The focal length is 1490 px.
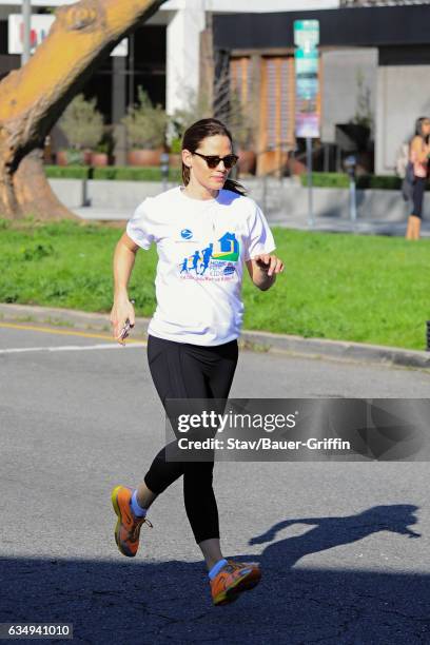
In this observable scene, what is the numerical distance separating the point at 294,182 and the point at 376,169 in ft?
7.15

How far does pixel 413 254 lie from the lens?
19.1 metres

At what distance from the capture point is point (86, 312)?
50.5ft

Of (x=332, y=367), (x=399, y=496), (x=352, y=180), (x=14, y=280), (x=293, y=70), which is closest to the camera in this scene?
(x=399, y=496)

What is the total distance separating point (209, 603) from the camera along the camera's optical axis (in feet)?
19.8

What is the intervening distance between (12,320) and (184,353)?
377 inches

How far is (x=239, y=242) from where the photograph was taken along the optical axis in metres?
6.12

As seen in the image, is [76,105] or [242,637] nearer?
[242,637]

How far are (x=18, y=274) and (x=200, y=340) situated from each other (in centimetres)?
1181

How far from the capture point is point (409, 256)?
61.8ft

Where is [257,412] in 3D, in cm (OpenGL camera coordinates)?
(27, -57, -942)

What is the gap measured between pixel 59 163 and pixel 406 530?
36365 mm

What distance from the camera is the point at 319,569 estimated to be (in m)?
6.55

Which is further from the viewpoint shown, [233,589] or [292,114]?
[292,114]

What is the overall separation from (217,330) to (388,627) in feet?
4.47

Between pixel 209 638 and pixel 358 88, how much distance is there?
105 feet

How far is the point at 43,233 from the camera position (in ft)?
70.7

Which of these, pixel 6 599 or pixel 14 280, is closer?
pixel 6 599

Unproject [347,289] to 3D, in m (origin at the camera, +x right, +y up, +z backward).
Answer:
(1.43, 0.36, -16.03)

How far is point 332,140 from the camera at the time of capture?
36.8 metres

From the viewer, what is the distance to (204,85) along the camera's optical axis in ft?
128

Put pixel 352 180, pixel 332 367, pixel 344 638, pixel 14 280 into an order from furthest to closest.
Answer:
pixel 352 180 > pixel 14 280 > pixel 332 367 > pixel 344 638

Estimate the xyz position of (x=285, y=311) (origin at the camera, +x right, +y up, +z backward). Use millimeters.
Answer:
(691, 109, -14641)
